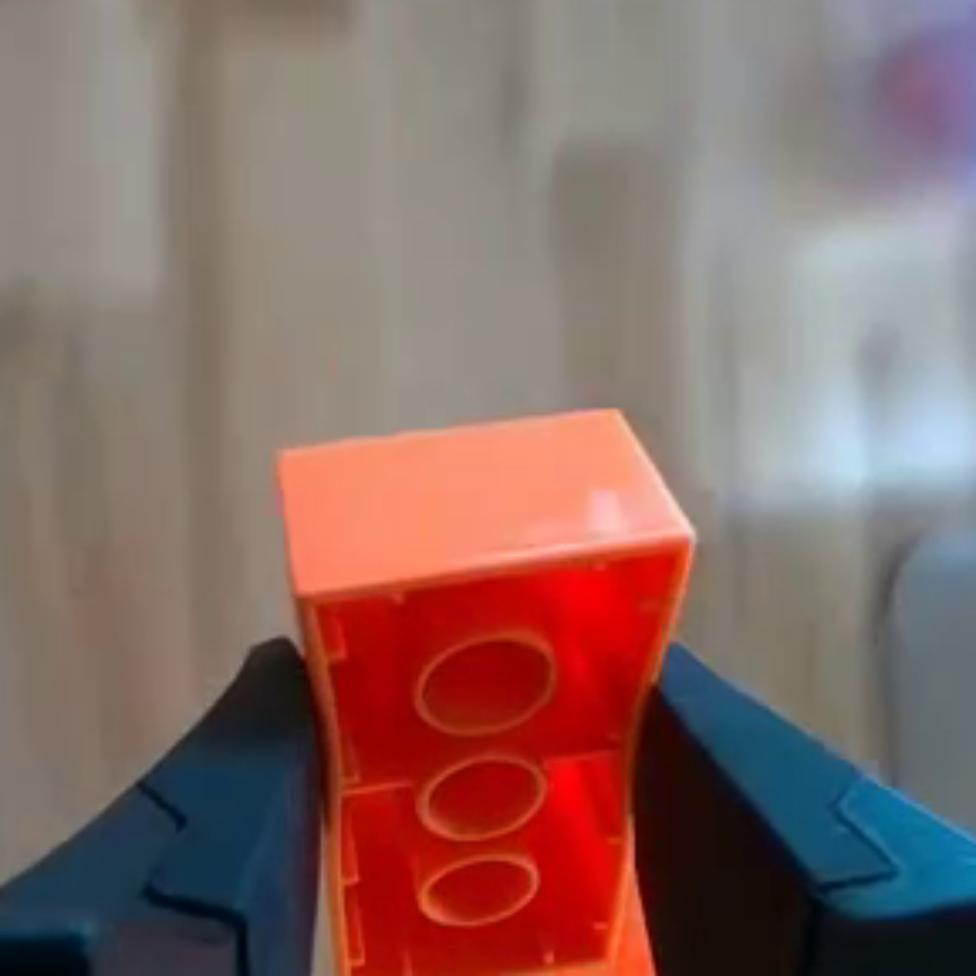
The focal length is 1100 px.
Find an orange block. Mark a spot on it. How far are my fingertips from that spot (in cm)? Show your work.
Where the fingertips would meet: pixel (464, 694), depth ≈ 10.9 cm
Orange block: pixel (484, 538), depth ≈ 8.2 cm
Ahead = object depth − fingertip depth = 8.2 − 10.9 = -2.7 cm
Right of the fingertips ≈ -0.1 cm
Down from the fingertips ≈ -1.6 cm
Total distance = √(ahead² + right² + down²) = √((-2.7)² + (-0.1)² + (-1.6)²) = 3.1 cm
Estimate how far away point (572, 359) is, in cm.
24.1
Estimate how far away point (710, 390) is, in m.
0.260
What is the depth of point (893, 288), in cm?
28.8
